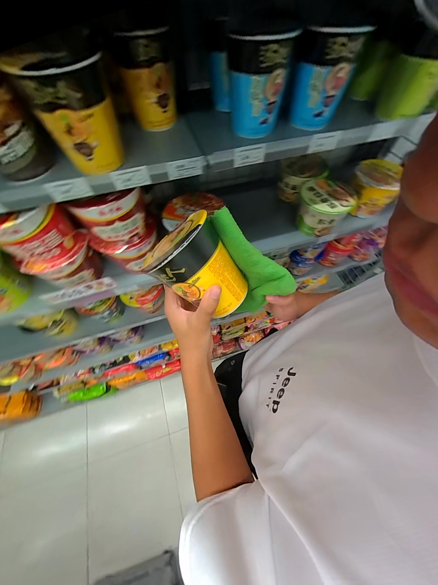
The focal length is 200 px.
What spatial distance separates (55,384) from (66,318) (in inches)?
21.87

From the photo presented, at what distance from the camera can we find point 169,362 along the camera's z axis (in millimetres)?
1258

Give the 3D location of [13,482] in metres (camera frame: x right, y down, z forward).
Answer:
(-1.304, 1.202, 1.297)

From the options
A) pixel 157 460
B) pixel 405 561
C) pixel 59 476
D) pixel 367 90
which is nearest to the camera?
pixel 405 561

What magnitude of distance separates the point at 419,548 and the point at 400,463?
0.030 m

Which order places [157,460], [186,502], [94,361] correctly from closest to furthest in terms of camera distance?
1. [94,361]
2. [186,502]
3. [157,460]

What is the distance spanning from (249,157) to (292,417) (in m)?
0.369

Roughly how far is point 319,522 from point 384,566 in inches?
1.24

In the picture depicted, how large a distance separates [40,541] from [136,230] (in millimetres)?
1971

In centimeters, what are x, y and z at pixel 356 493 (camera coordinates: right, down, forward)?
(7.5, 10.9, 11.2)

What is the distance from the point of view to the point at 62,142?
0.914ft

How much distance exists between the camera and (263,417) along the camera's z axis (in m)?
0.231

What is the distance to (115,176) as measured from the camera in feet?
1.005

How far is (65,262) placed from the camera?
1.382 ft

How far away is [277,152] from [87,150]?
29.5 centimetres

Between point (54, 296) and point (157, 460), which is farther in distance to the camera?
point (157, 460)

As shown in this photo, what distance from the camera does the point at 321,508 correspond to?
0.383 feet

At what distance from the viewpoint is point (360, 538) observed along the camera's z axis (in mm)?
97

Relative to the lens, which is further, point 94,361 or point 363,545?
point 94,361

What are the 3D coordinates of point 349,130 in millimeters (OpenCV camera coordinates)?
(226, -280, 354)

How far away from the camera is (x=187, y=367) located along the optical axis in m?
0.289

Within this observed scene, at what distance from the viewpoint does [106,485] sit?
1.167 metres
